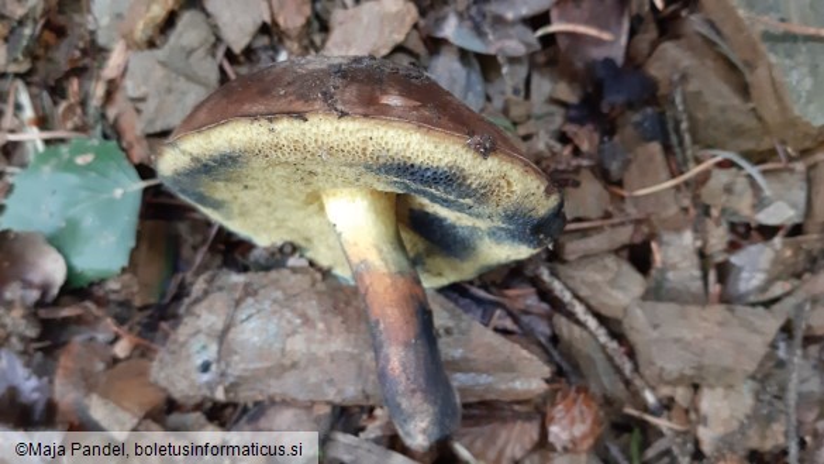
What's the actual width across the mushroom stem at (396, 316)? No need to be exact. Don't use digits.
Eleven millimetres.

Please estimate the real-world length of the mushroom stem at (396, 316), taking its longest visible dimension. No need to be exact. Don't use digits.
Fifty millimetres.

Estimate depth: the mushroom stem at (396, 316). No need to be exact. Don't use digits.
Two hundred eight millimetres.

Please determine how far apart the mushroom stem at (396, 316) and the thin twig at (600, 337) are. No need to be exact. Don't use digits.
Forty-nine millimetres.

